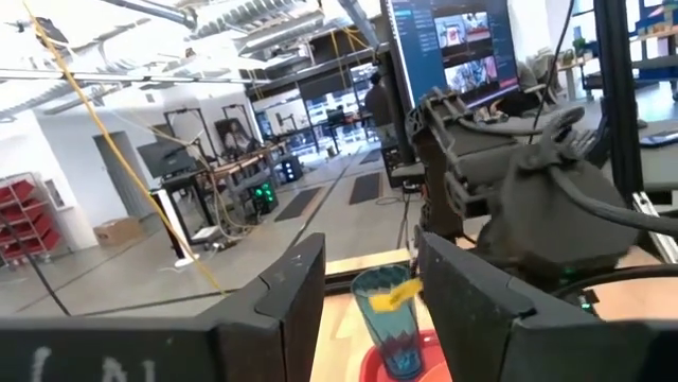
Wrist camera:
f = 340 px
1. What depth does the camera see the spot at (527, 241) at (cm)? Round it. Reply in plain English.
Measured from the camera, the spot at (527, 241) is 20 cm away.
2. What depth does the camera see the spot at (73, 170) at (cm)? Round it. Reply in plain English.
Measured from the camera, the spot at (73, 170) is 563 cm away.
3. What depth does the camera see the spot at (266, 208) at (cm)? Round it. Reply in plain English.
Measured from the camera, the spot at (266, 208) is 549 cm away.
